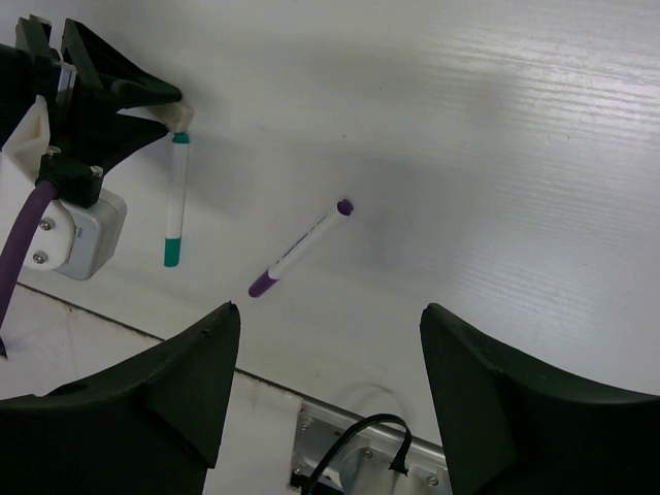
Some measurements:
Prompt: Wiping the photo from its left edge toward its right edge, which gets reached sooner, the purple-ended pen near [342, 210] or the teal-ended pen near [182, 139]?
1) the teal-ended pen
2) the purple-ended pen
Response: 1)

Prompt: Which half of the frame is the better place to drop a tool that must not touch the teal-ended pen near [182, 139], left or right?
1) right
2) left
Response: 1)

